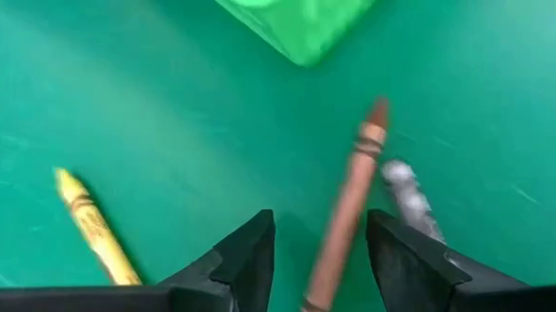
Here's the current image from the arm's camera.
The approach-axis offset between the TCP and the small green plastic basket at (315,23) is 2.6 centimetres.
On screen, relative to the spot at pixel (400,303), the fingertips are higher.
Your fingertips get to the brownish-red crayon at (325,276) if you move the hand 0.2 centimetres to the right, 1.9 centimetres down and 0.5 centimetres back.
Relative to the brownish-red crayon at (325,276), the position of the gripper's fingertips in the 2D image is higher.
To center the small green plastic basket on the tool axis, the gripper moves 0.2 centimetres to the left and 6.8 centimetres up.
